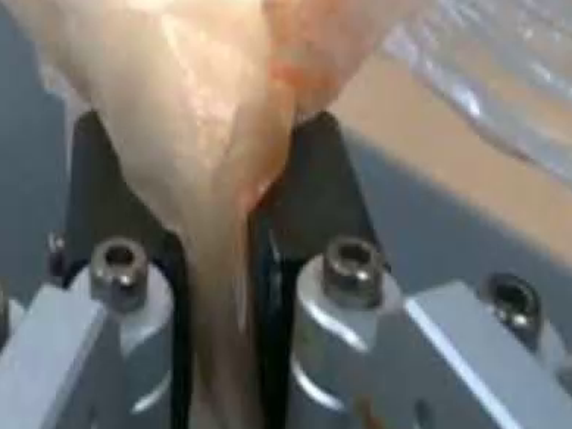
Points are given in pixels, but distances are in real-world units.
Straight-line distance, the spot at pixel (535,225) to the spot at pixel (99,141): 0.225m.
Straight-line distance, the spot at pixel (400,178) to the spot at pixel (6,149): 0.157m.
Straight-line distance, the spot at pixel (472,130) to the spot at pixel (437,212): 0.052m.
